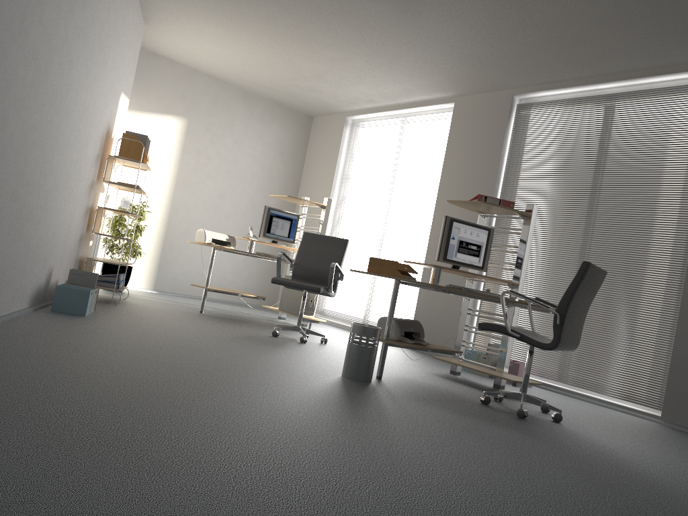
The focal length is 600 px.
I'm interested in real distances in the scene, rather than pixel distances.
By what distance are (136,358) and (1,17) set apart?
5.93 feet

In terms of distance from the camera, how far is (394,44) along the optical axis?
5.81 meters

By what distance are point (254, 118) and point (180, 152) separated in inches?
49.2

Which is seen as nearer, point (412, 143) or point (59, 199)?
point (59, 199)

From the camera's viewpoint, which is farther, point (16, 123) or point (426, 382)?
point (426, 382)

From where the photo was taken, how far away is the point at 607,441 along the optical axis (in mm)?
3559

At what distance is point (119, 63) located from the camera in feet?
18.6

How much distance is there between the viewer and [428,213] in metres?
7.11

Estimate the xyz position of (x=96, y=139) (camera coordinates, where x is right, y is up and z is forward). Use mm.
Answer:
(-2206, 1056, 5308)

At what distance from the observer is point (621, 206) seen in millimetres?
5360

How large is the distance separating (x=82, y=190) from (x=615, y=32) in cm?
461

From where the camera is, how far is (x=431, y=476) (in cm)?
219

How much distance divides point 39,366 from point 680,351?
4.53 m

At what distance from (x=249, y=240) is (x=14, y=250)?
324 centimetres

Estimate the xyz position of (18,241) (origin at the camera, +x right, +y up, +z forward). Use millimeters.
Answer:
(-2015, 102, 3687)

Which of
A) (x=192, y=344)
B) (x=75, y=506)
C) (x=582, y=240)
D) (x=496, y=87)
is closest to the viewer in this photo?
(x=75, y=506)

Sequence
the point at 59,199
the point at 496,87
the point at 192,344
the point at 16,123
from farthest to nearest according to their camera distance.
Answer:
the point at 496,87 → the point at 59,199 → the point at 192,344 → the point at 16,123

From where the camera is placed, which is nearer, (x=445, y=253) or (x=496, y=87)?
(x=445, y=253)

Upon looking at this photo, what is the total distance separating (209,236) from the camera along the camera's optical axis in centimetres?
648

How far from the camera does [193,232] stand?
8.07 meters

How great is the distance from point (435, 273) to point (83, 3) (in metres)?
3.14

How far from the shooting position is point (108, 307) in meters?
5.31

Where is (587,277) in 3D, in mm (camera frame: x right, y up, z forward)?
(1532, -120, 3748)
